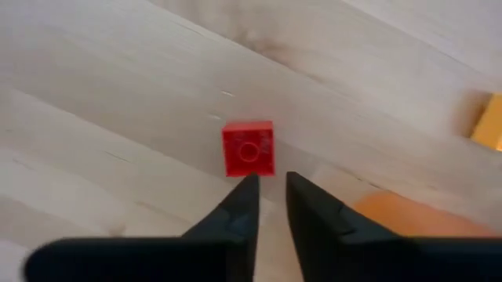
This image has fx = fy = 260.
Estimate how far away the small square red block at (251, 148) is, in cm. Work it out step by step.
Real size ≈ 3.1 cm
Opposite edges: (223, 149), (273, 148)
Size in the image = sqrt((273 - 223)^2 + (149 - 148)^2) = 50 px
Distance = focal length * real size / size in the image = 260 * 3.1 / 50 = 16.1 cm
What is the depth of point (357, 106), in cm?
17.0
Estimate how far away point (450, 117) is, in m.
0.168
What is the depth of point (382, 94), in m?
0.166
